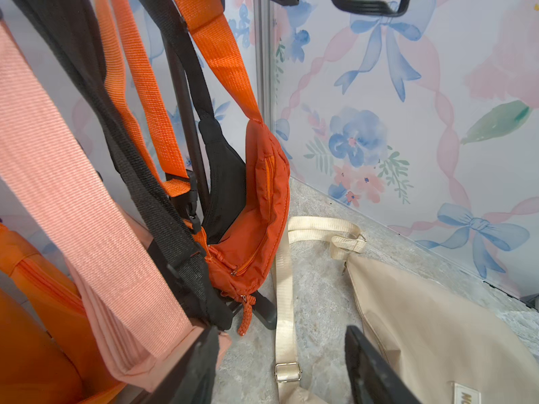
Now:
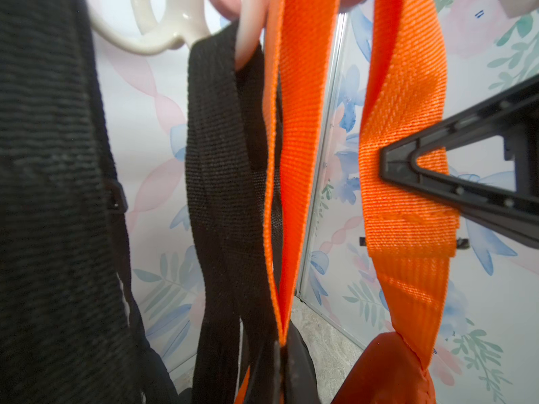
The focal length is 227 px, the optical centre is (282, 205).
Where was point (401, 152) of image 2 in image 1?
out of view
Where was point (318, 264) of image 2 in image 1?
[282, 131]
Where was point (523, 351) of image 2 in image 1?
[421, 159]
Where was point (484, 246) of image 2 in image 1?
[399, 74]
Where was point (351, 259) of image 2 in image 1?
[306, 119]
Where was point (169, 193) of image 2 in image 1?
hidden
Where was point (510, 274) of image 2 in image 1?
[416, 96]
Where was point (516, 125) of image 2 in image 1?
moved
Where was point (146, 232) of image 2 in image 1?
hidden
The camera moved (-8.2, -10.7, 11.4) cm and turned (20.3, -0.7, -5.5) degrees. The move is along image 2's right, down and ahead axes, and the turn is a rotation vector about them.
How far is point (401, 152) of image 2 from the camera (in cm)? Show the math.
Same point in image 1: out of view, so can't triangulate
Depth ~ 10.4 cm
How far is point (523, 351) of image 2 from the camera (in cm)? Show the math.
Same point in image 1: (421, 159)
Lens distortion: small, but non-square pixels can throw off triangulation
Depth ~ 35.6 cm
